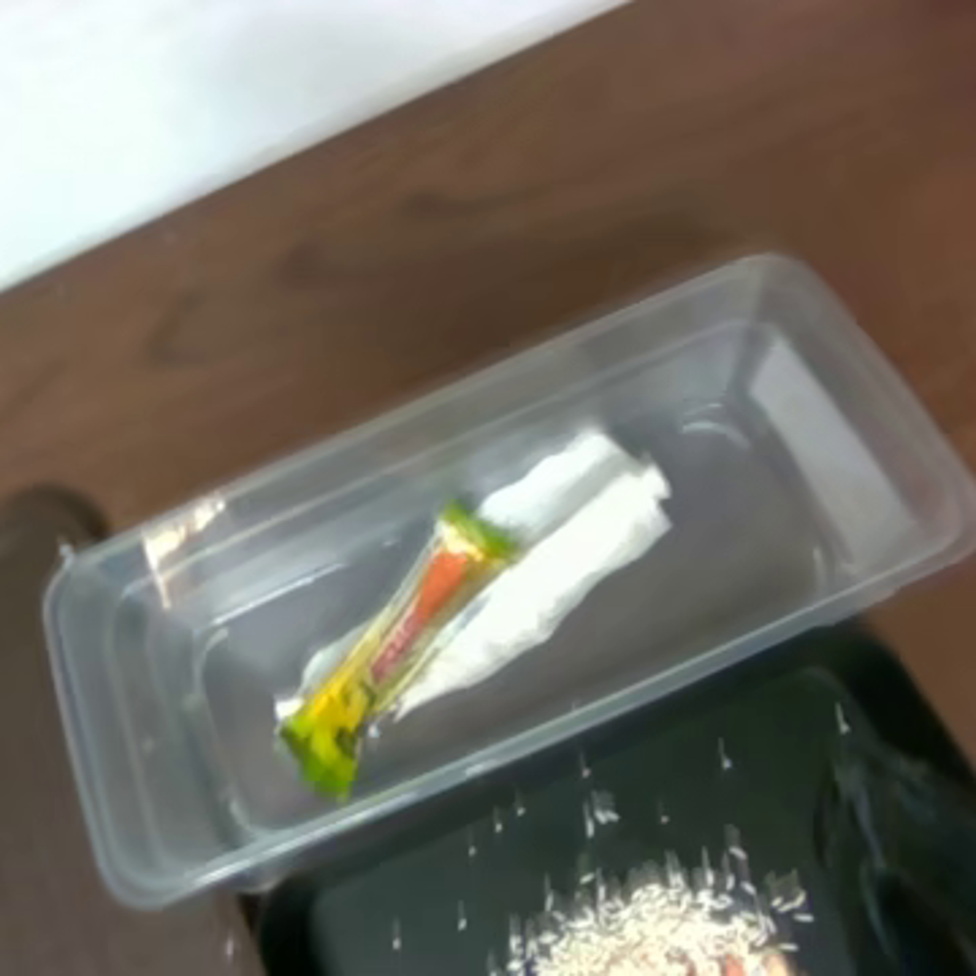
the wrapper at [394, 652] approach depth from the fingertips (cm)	24.0
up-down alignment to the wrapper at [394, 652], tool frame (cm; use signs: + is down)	15.0
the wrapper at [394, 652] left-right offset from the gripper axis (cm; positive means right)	0.8
